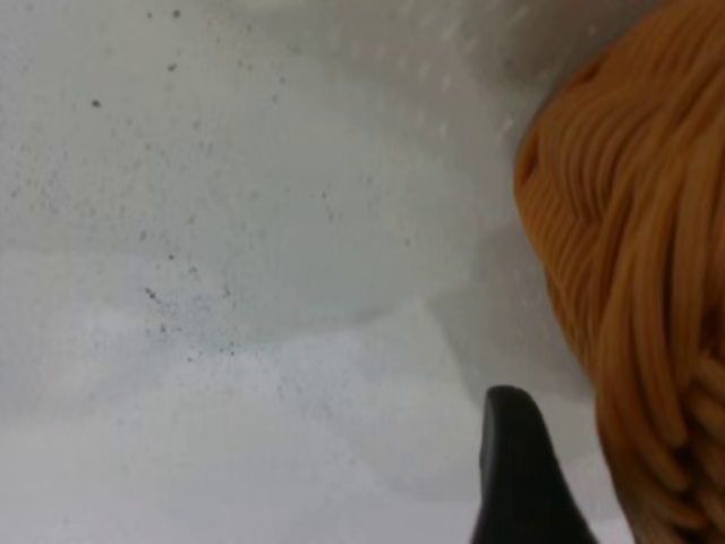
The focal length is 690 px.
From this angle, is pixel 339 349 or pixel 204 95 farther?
pixel 339 349

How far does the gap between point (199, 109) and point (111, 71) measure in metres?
0.014

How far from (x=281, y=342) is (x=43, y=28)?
0.068 m

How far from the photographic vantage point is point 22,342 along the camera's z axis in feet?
0.411

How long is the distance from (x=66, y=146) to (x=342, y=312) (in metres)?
0.058

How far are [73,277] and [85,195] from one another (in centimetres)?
1.5

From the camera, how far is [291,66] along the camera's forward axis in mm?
118

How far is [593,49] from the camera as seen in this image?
13.0cm

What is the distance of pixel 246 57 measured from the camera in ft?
0.378

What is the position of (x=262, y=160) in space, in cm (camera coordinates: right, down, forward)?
(-1.9, -2.1, 12.3)

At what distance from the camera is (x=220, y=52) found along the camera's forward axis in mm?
114

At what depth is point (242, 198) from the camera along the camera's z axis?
124 millimetres

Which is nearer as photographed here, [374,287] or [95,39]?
[95,39]

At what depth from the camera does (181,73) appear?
114mm

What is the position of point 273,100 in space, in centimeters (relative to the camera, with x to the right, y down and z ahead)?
(-1.7, -3.1, 11.9)

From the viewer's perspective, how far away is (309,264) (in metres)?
0.133

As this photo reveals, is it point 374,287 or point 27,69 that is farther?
point 374,287

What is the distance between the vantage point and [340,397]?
0.484 feet

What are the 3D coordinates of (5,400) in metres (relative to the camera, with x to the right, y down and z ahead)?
(-0.067, 0.022, 0.129)

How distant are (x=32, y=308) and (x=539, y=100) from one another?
0.327 ft
